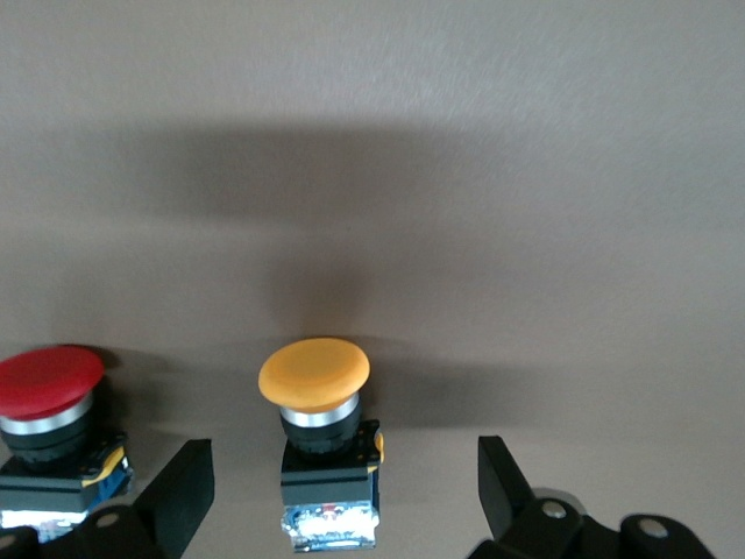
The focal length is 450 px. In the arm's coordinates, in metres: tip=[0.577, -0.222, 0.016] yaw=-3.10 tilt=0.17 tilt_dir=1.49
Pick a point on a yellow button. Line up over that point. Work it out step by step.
Yellow button: pixel (309, 377)
Going straight down, the gripper lands at: (345, 442)
Error right in the picture ≈ -0.012 m
Error up in the picture ≈ 0.027 m
Picture right, in the arm's axes = (cos(yaw), sin(yaw)) = (cos(-3.10), sin(-3.10)) = (-0.999, -0.042)
Picture up, in the arm's axes = (-sin(yaw), cos(yaw)) = (0.042, -0.999)
Move = error right · picture right + error up · picture up = -0.012 · (-0.999, -0.042) + 0.027 · (0.042, -0.999) = (0.013, -0.026) m
Goal = tip + move = (0.577, -0.222) + (0.013, -0.026) = (0.590, -0.248) m
Distance to move = √(0.013² + (-0.026)²) = 0.029 m
Lined up to begin with (within 0.02 m)? 0.029 ≥ 0.02, so no
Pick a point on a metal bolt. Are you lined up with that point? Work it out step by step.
Metal bolt: pixel (552, 509)
Going straight down, the gripper lands at: (345, 442)
Error right in the picture ≈ 0.052 m
Error up in the picture ≈ 0.024 m (as if seen from straight overhead; perspective puts the point's pixel below the landing spot)
Picture right, in the arm's axes = (cos(yaw), sin(yaw)) = (cos(-3.10), sin(-3.10)) = (-0.999, -0.042)
Picture up, in the arm's axes = (-sin(yaw), cos(yaw)) = (0.042, -0.999)
Move = error right · picture right + error up · picture up = 0.052 · (-0.999, -0.042) + 0.024 · (0.042, -0.999) = (-0.051, -0.026) m
Goal = tip + move = (0.577, -0.222) + (-0.051, -0.026) = (0.526, -0.248) m
Distance to move = √((-0.051)² + (-0.026)²) = 0.057 m
Lined up (within 0.02 m)? 0.057 ≥ 0.02, so no
